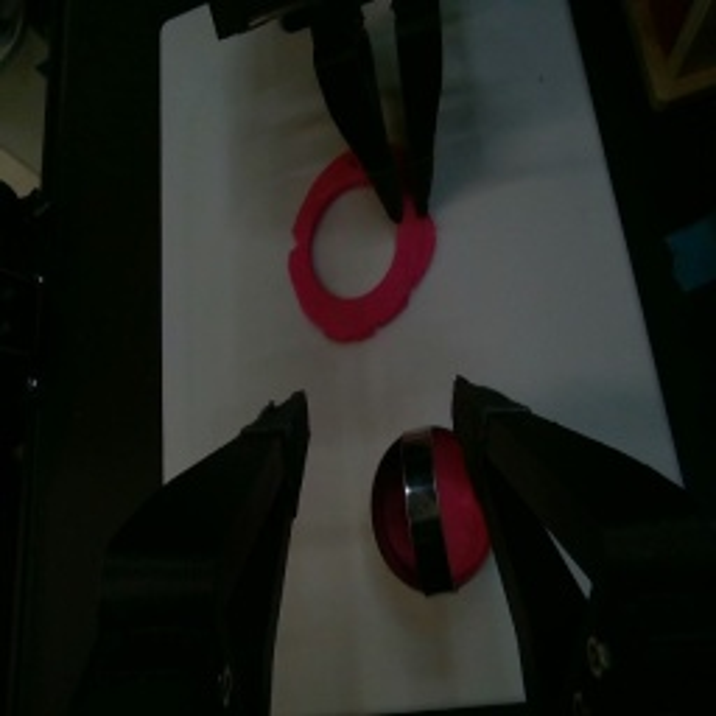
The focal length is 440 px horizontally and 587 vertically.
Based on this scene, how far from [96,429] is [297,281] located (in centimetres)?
15.5

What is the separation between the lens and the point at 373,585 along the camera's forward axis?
22.4 centimetres

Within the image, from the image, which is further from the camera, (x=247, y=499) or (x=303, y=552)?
(x=303, y=552)

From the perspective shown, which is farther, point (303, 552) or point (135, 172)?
point (135, 172)

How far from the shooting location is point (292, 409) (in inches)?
4.99

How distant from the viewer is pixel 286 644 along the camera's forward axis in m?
0.230

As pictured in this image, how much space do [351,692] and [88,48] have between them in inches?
16.49

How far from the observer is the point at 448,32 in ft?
0.908

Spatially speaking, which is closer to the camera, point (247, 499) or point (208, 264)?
point (247, 499)

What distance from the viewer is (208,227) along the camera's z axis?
29.6cm

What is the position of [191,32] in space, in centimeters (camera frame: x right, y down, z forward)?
(-12.7, -19.0, 33.7)

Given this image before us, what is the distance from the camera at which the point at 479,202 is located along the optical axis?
9.81 inches

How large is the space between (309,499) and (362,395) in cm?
5.2

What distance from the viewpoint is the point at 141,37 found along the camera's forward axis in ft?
1.152

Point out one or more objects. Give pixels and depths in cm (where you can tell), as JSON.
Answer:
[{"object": "dough ring", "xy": [364, 241]}, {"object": "cutter", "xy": [423, 513], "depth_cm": 15.6}]

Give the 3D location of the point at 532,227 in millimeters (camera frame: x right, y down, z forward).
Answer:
(97, -54, 239)

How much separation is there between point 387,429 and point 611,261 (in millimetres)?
133

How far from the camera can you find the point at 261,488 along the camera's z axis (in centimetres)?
9.4
